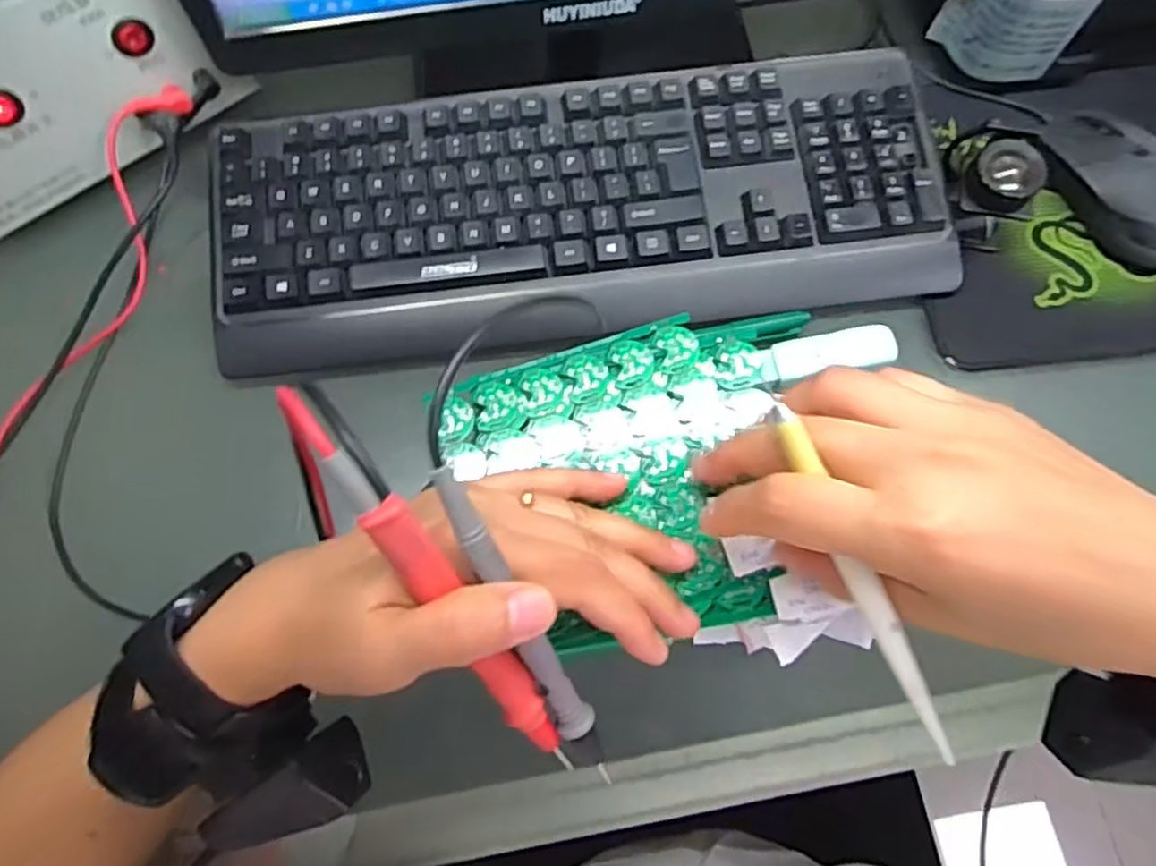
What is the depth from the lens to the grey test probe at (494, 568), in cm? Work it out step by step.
Opposite edges: (440, 467), (609, 782)
Physical span across the line of sight ~ 11.6 cm
Span in pixels = sqrt((609 - 440)**2 + (782 - 467)**2) = 357 px
Focal length ~ 700 px
Distance from the camera = focal length * physical span / span in pixels = 700 * 11.6 / 357 = 22.7 cm
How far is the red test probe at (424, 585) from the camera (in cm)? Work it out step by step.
Opposite edges: (284, 385), (571, 766)
Physical span across the line of sight ~ 14.8 cm
Span in pixels = sqrt((571 - 284)**2 + (766 - 385)**2) = 477 px
Distance from the camera = focal length * physical span / span in pixels = 700 * 14.8 / 477 = 21.7 cm
